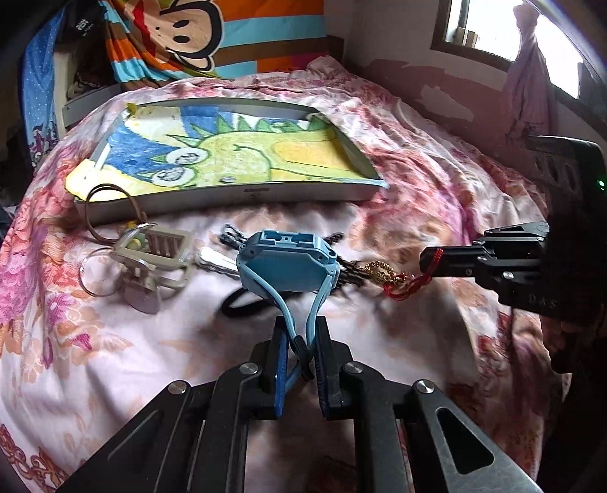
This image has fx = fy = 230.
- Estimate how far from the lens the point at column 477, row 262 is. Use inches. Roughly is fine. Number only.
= 5
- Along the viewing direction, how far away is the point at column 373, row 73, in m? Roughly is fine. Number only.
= 1.17
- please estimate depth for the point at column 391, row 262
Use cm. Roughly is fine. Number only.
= 21
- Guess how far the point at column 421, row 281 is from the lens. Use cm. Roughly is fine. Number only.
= 15
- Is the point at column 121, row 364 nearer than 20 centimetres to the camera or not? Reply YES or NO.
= YES.
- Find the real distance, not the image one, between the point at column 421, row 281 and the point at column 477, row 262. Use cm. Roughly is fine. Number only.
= 4
